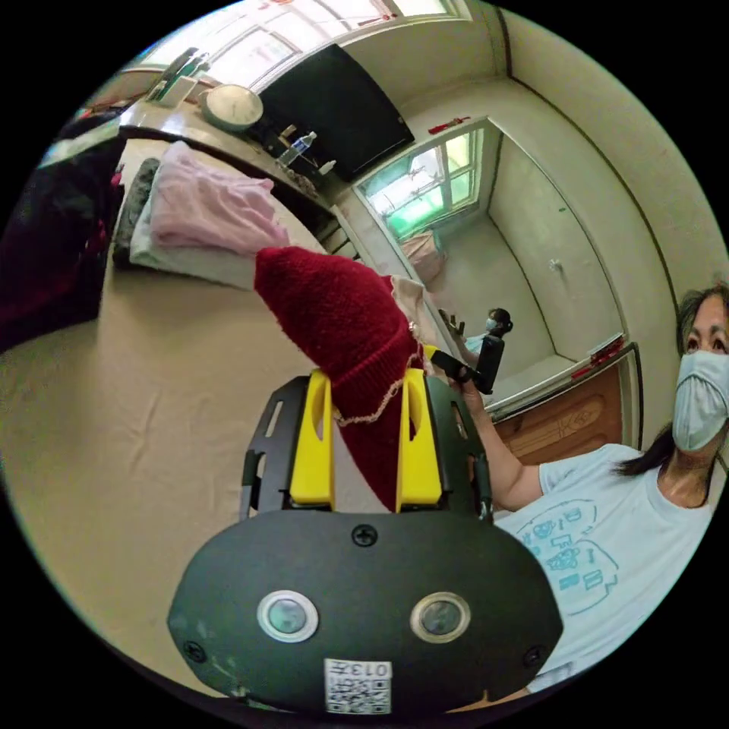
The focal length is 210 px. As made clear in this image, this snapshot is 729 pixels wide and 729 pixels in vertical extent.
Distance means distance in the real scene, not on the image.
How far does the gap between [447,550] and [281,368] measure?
433 millimetres

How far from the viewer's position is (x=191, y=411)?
23.6 centimetres

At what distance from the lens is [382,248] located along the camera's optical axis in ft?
4.33

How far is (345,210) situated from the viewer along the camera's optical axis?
1336 millimetres

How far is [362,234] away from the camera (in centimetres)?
133.4

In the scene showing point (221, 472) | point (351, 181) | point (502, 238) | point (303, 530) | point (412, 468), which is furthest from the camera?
point (502, 238)

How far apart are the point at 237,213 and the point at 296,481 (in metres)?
0.48

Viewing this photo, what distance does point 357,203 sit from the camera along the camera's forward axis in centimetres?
130.1

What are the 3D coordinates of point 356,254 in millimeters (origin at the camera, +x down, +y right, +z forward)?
(-803, -71, 1341)

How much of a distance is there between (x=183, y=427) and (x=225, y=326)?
200mm

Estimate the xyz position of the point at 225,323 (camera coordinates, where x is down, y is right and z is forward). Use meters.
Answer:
(-0.086, -0.265, 0.339)

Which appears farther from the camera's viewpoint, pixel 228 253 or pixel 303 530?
pixel 228 253

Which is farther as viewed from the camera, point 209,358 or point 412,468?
point 209,358

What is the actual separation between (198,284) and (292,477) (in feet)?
1.41

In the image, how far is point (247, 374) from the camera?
34.6 cm

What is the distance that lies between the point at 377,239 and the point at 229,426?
1.46m

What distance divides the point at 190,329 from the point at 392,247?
4.469 ft

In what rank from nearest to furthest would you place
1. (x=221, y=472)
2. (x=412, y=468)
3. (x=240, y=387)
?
(x=412, y=468) → (x=221, y=472) → (x=240, y=387)

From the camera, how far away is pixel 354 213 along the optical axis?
52.01 inches

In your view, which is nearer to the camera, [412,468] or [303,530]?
[303,530]

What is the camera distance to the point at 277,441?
0.253 ft

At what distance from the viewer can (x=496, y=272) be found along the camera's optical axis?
319.3 centimetres

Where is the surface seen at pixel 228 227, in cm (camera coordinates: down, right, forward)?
(-26.7, -26.0, 29.2)
